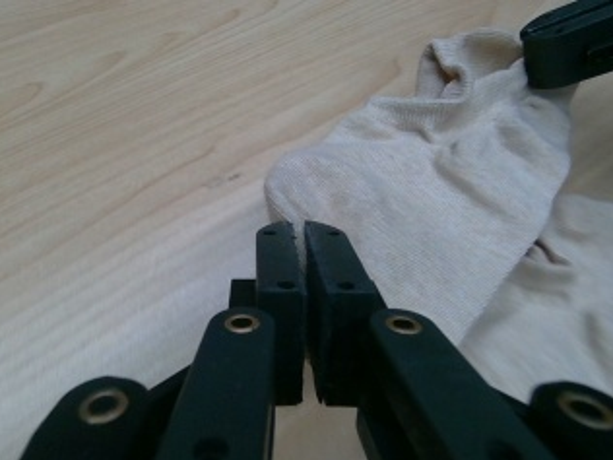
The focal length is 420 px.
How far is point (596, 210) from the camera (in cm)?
18.0
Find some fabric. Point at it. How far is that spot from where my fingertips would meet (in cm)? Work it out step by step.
Where the fingertips would meet: at (292, 261), depth ≈ 11.4 cm
Fabric: at (435, 173), depth ≈ 16.1 cm
Forward = object depth - fingertip depth = 16.1 - 11.4 = 4.7 cm
Right of the fingertips ≈ 5.9 cm
Down from the fingertips ≈ -3.0 cm
Straight-line distance = √(forward² + right² + down²) = √(4.7² + 5.9² + (-3.0)²) = 8.1 cm
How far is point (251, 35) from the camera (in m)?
0.261
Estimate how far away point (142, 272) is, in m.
0.167
